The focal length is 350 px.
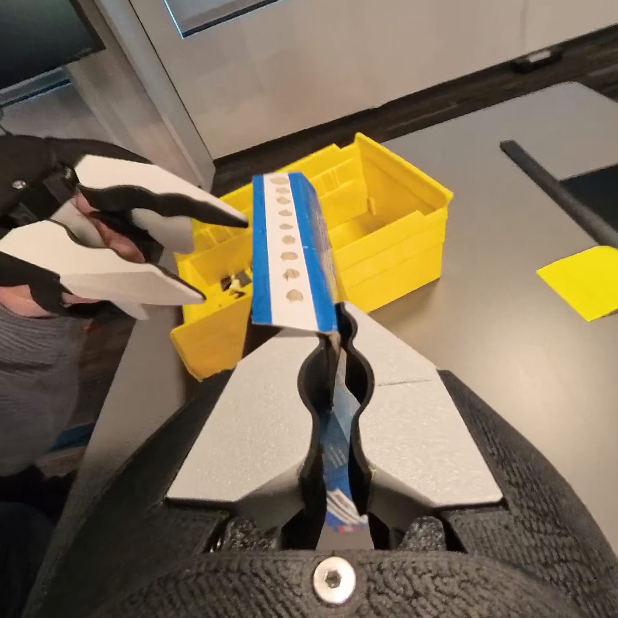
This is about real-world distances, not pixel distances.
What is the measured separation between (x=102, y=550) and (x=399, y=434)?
0.057 meters

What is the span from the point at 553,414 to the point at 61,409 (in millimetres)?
440

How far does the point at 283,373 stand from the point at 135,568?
0.051m

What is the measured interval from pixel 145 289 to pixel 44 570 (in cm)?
31.0

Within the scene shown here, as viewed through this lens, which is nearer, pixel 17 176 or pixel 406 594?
pixel 406 594

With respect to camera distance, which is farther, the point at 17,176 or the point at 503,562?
the point at 17,176

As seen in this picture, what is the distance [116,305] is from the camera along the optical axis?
217 millimetres

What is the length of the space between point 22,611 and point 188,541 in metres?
0.385

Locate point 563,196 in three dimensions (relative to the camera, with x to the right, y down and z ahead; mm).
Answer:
(311, -134, 411)

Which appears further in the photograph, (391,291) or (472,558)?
(391,291)

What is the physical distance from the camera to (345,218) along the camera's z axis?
525 millimetres

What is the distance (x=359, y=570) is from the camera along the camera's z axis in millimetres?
48

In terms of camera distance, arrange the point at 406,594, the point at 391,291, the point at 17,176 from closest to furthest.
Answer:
1. the point at 406,594
2. the point at 17,176
3. the point at 391,291

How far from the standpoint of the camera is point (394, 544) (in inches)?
8.90

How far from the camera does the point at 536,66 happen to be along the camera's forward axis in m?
2.345

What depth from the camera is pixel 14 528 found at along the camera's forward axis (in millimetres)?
346

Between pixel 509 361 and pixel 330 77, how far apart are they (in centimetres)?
274.1

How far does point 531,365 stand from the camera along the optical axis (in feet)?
0.941

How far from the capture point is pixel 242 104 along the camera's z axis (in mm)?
2617

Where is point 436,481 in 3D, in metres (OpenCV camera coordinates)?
(0.025, 0.033, 0.063)

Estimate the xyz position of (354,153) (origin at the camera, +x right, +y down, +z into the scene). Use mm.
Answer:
(65, -202, 480)

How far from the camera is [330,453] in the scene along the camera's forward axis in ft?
0.441

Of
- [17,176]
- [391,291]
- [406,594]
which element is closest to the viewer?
[406,594]
